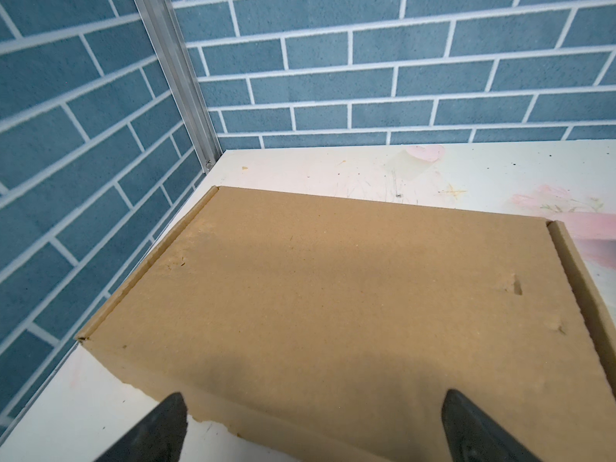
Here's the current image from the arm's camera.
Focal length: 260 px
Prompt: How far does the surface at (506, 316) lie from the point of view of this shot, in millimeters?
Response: 135

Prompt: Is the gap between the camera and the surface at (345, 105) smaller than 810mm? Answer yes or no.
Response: yes

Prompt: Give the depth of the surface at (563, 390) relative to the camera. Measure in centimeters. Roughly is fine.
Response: 11

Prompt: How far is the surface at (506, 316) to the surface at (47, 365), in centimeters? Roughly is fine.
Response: 39

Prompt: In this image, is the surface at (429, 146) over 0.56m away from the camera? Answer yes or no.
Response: no

